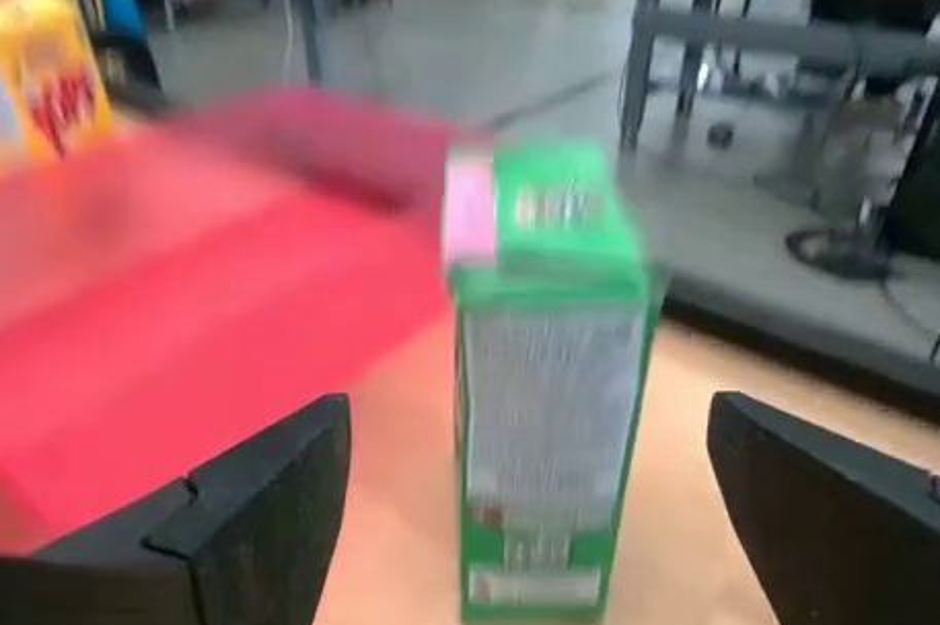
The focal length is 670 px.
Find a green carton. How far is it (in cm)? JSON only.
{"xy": [550, 280], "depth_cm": 13.0}
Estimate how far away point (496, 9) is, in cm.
491.7
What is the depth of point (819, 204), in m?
2.34
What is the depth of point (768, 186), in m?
2.48
